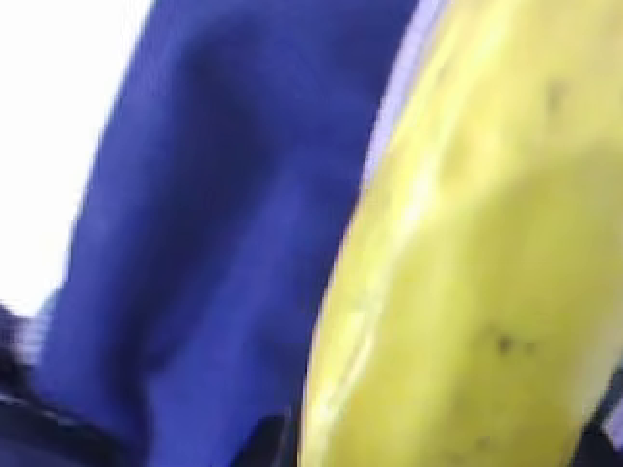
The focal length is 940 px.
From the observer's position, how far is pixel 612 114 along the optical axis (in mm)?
80

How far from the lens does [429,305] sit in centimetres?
8.6

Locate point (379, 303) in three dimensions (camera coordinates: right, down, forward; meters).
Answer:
(0.006, 0.007, 0.088)

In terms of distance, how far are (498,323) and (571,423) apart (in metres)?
0.015

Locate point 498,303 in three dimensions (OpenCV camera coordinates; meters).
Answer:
(0.017, 0.006, 0.085)

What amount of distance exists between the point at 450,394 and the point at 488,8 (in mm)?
35

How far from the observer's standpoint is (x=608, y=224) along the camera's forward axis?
3.28 inches

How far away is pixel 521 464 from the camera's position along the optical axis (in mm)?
91

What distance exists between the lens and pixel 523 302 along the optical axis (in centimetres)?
8.5

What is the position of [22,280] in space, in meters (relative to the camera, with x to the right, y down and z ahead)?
(-0.169, 0.029, 0.587)

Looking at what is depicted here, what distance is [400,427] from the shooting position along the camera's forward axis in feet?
0.294

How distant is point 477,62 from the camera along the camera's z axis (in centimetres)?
8.1

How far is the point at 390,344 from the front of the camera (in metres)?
0.088

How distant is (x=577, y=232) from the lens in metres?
0.083
